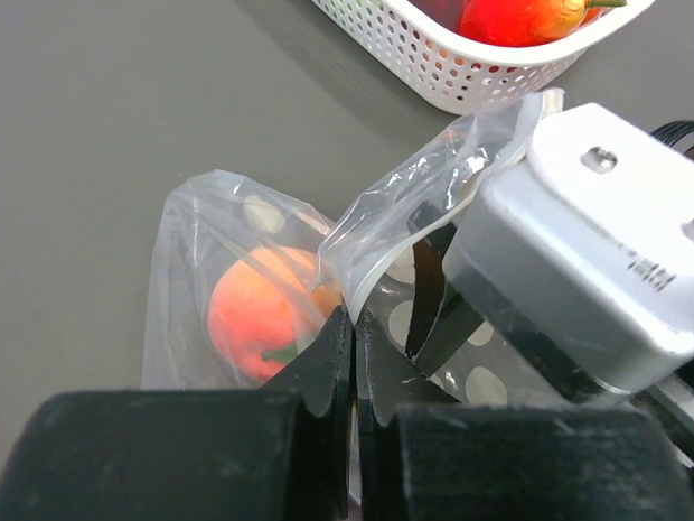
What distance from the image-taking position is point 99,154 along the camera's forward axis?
32.5cm

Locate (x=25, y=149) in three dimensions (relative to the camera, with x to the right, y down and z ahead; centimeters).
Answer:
(-24.0, -8.3, 32.4)

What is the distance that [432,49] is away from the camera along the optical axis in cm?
28.6

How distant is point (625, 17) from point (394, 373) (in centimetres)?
31.3

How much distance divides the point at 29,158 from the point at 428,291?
32.0cm

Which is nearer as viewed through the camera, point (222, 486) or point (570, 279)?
point (222, 486)

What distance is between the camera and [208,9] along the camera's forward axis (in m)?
0.385

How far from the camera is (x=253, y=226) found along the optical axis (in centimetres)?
29.7

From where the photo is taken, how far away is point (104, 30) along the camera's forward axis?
1.218 ft

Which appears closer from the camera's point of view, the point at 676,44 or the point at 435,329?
the point at 435,329

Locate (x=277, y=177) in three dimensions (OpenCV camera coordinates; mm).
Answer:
(-52, -61, 324)

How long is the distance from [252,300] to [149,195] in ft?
0.405

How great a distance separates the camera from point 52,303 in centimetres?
28.2

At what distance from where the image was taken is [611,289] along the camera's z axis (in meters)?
0.063

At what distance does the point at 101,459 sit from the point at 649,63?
0.490m

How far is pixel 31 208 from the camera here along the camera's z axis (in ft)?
1.005

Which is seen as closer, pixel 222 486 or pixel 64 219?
pixel 222 486

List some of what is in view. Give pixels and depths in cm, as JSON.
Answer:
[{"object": "zip-top bag", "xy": [195, 249], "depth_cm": 29.4}]
